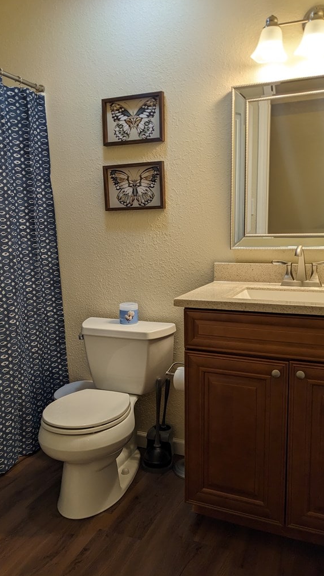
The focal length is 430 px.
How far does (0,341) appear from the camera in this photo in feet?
6.66

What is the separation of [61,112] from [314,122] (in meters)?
1.29

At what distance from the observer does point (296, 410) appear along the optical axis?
149 cm

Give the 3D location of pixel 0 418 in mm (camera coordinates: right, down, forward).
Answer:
(-759, 614, 2035)

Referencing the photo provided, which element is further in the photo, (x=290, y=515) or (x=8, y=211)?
(x=8, y=211)

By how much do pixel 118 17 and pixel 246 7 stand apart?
64cm

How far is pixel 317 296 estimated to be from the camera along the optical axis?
5.71 ft

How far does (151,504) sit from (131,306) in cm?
88

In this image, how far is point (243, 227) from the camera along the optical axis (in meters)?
2.00

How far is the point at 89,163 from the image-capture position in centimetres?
228

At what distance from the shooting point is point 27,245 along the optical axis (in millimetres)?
2228

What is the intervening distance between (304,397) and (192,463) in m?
0.52

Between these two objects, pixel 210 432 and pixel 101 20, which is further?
pixel 101 20

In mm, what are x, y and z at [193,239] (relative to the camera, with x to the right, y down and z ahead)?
(152, -239, 2113)

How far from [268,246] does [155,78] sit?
0.98 metres

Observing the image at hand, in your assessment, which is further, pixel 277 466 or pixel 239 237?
pixel 239 237

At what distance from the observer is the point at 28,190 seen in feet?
7.31

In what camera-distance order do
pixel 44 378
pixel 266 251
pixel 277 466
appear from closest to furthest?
1. pixel 277 466
2. pixel 266 251
3. pixel 44 378

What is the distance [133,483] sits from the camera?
2.01m

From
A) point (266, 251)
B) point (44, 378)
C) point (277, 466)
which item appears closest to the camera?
point (277, 466)

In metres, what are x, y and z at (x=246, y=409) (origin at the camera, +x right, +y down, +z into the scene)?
(0.30, 0.44, 1.55)

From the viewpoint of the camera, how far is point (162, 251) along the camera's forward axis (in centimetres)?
218

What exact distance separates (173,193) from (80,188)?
1.78 feet
